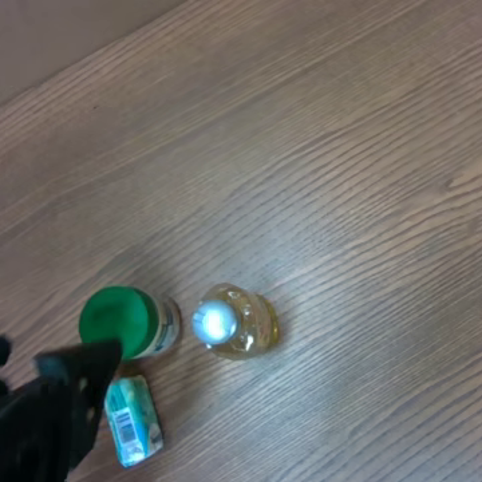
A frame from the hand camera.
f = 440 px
Query: The bottle at pixel (x=234, y=322), left of the hand or right of it?
Result: Left
Query: distance from fingertips to the teal packet at pixel (x=131, y=414)? In mm, please.
Result: 368 millimeters
Query: depth of the bottle at pixel (x=234, y=322)
In mm, please.
Result: 372 millimeters
